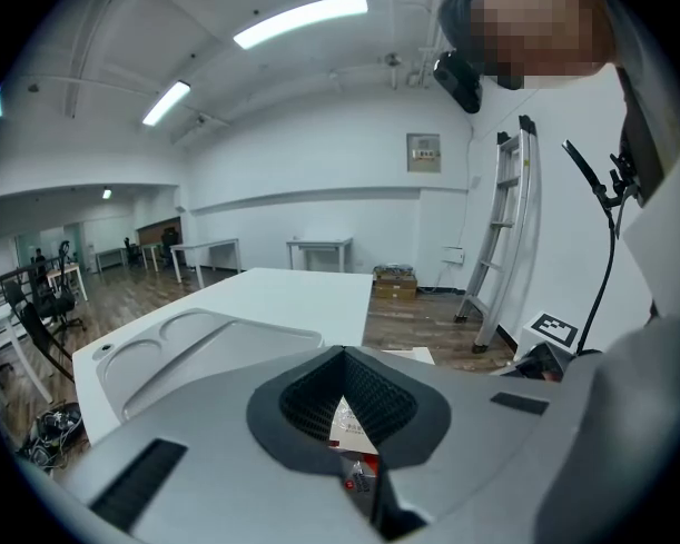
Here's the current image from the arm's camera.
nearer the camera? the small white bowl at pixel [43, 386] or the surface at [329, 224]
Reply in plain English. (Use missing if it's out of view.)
missing

Locate any tray with one point. (Use missing if it's out of view.)
[207, 350]

